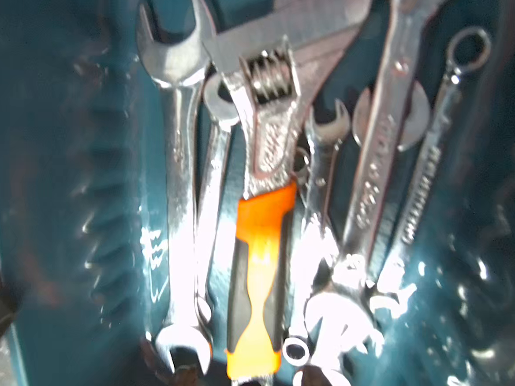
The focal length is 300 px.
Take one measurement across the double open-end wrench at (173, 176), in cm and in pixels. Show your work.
Actual size ~ 15.8 cm
Edge pixels: (171, 370), (175, 43)
Size in pixels = sqrt((175 - 171)**2 + (370 - 43)**2) = 327 px
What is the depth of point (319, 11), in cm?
10.5
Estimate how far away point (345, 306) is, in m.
0.14
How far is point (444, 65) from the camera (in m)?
0.10
